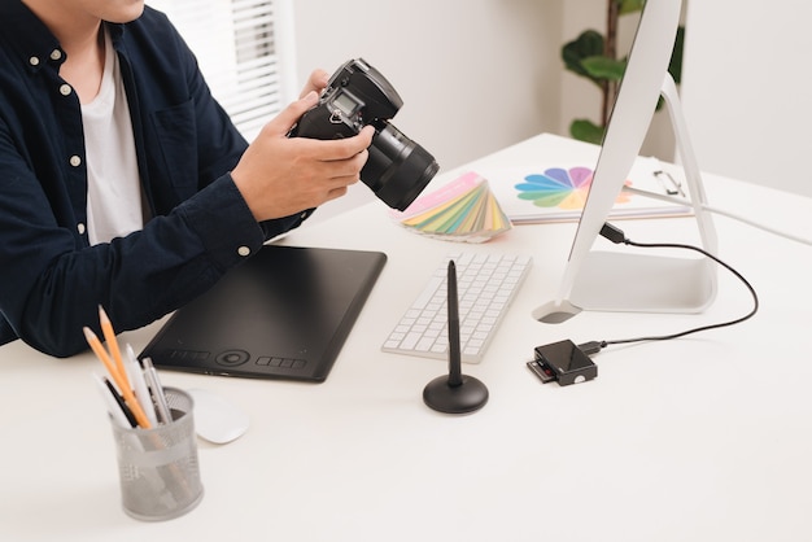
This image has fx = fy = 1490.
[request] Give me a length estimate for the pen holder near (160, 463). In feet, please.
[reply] 0.4 ft
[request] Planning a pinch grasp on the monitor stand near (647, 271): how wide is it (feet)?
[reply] 0.7 ft
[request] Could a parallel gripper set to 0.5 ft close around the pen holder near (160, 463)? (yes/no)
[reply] Yes
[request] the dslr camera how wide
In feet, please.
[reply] 0.5 ft
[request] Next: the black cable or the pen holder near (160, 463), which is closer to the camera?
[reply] The pen holder
